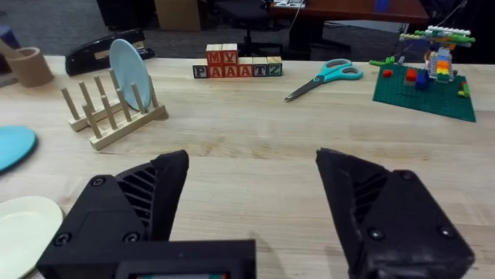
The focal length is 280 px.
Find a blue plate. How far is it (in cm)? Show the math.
Location: (128, 66)
Edges: (116, 39), (145, 107)
Size in pixels = sqrt((145 - 116)^2 + (107 - 39)^2) = 74 px
Physical size ≈ 11.0 cm
Depth = focal length * physical size / size in pixels = 280 * 11.0 / 74 = 41.6 cm
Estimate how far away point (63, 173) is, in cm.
38.3
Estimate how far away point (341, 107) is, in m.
0.495
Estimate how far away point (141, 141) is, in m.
0.432
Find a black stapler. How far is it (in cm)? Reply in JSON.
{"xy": [87, 59], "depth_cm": 59.2}
